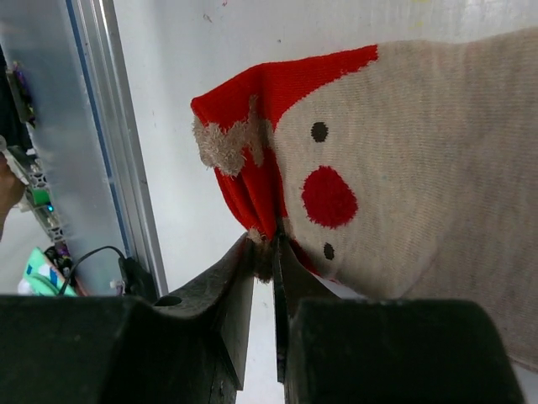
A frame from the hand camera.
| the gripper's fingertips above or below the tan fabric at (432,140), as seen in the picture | Below |
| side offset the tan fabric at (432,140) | Right by 0.043 m |
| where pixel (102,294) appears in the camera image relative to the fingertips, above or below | Below |
